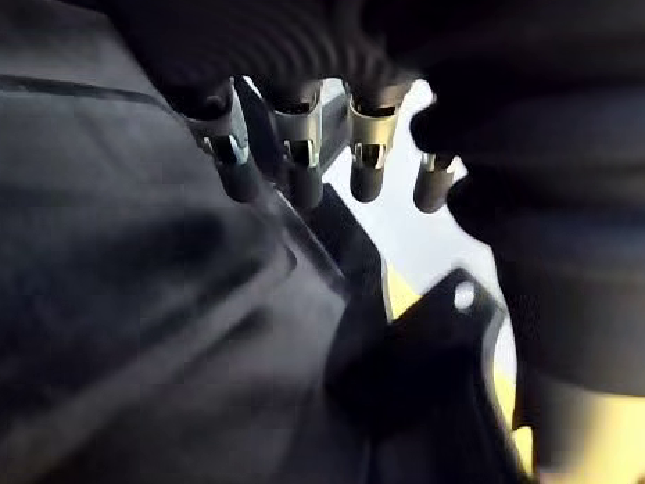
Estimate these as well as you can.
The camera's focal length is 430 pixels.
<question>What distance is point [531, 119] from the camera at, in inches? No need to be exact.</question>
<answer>Looks like 2 inches.</answer>
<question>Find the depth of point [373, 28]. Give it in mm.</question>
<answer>The camera is 69 millimeters from point [373, 28].</answer>
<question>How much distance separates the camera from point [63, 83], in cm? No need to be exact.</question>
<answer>Depth: 18 centimeters.</answer>
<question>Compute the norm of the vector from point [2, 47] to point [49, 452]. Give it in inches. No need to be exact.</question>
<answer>Approximately 5 inches.</answer>
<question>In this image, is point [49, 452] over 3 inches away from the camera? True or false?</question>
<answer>true</answer>
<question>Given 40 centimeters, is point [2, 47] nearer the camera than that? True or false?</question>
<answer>true</answer>
